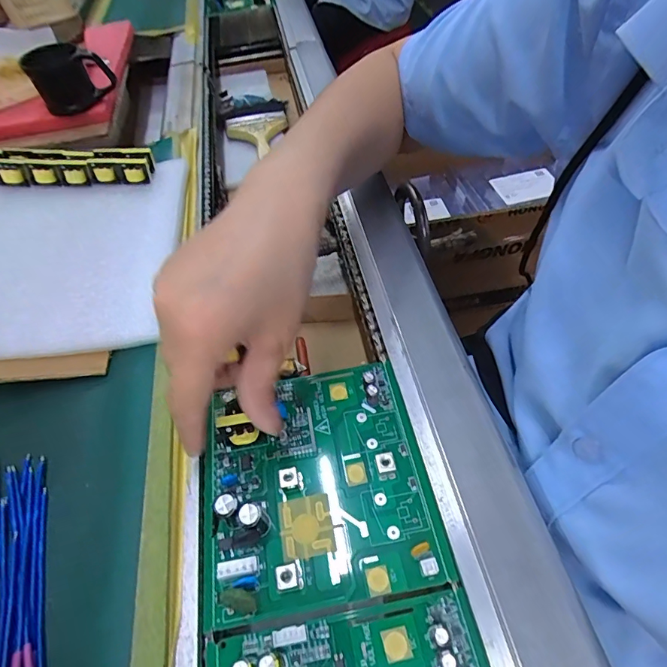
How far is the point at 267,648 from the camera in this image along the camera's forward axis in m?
0.197

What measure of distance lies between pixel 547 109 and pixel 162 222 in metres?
0.291

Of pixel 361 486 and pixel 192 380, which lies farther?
pixel 361 486

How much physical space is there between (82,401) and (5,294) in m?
0.103

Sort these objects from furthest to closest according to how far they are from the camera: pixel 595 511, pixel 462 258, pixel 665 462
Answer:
pixel 462 258 → pixel 595 511 → pixel 665 462

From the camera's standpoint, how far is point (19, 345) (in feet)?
0.917

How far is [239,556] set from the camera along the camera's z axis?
22.0 cm

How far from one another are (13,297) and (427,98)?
0.318 m

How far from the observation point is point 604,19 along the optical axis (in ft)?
0.642

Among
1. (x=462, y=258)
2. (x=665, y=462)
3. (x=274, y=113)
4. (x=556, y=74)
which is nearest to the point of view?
(x=665, y=462)

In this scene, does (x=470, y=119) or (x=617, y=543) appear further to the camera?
(x=470, y=119)

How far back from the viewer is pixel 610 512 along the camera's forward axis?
0.200 meters

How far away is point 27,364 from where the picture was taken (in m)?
0.280

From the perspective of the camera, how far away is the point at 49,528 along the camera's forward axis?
23.1cm

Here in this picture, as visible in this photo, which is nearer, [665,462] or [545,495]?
[665,462]

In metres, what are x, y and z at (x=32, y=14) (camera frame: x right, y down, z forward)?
(-0.377, -0.399, 0.541)

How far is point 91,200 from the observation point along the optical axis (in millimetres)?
383

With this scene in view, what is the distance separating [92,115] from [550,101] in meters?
0.484

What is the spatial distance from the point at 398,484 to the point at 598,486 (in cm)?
9.6

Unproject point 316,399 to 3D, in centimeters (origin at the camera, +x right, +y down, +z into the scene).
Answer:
(-1.1, 4.2, 27.4)

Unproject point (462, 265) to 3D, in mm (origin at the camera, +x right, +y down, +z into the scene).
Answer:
(188, -98, 634)

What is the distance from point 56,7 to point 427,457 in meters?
0.660

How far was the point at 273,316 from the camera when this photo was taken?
200mm
